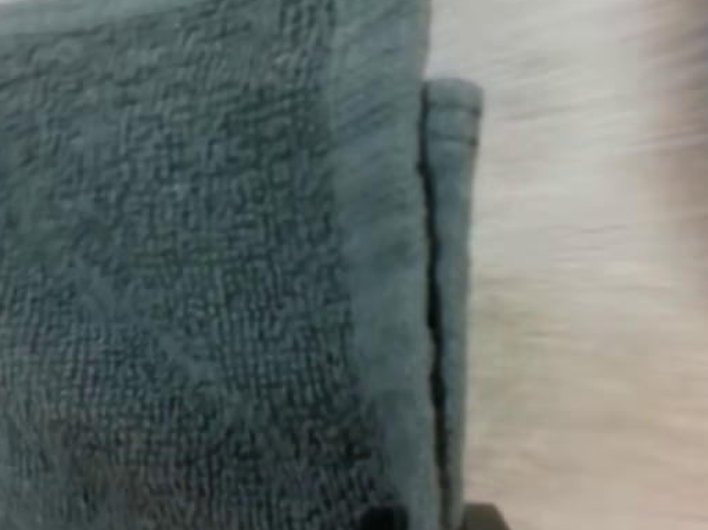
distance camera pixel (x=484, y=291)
around 7.4 inches
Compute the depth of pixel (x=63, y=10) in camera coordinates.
around 6.2 inches
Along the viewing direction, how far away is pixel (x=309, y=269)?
around 5.6 inches
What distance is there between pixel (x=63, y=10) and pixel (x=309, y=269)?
around 2.6 inches
